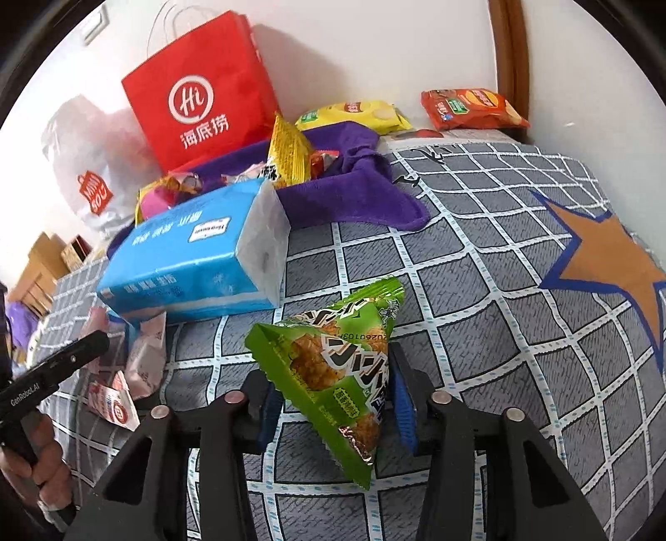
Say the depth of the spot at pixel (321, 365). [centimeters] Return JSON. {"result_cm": 8.1}
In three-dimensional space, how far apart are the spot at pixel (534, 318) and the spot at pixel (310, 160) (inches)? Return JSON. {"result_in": 8.8}
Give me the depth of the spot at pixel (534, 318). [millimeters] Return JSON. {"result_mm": 109}
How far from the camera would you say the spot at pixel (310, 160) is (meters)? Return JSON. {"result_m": 0.225}
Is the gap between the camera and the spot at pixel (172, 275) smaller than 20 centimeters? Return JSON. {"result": true}
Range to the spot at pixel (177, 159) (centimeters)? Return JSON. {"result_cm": 34.8}
